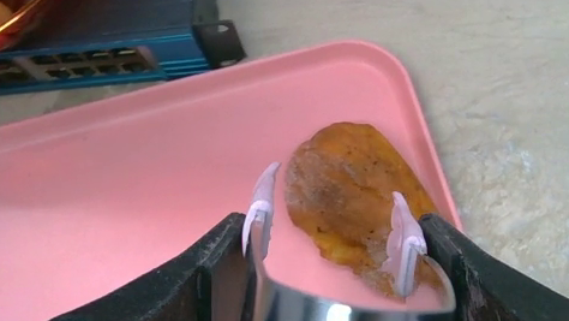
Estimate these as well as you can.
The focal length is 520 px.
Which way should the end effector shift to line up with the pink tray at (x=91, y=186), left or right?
Left

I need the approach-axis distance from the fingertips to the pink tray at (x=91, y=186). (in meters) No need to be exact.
Roughly 0.08 meters

